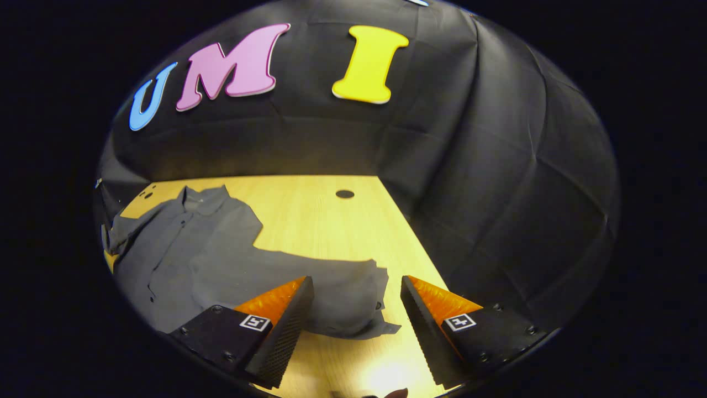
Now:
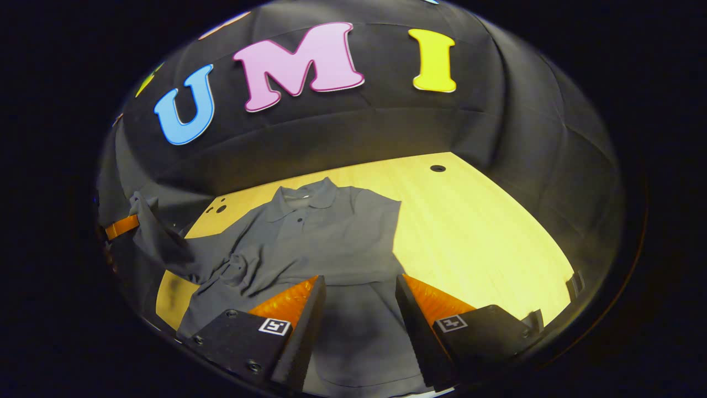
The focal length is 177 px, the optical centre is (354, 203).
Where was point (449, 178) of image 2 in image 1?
[349, 207]
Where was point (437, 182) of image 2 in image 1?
[329, 210]
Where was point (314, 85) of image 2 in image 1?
[228, 89]
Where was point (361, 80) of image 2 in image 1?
[271, 86]
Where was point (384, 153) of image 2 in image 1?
[291, 167]
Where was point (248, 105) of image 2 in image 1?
[178, 104]
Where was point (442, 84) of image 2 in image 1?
[371, 92]
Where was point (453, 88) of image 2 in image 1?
[385, 98]
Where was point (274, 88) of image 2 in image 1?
[199, 90]
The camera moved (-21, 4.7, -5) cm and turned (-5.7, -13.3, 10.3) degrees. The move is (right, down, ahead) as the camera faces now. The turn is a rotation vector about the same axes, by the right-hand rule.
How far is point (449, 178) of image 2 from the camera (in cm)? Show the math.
Same point in image 1: (349, 207)
Lens distortion: too large to triangulate
Depth: about 48.3 cm
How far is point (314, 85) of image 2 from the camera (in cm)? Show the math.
Same point in image 1: (228, 89)
Lens distortion: too large to triangulate
Depth: about 37.6 cm
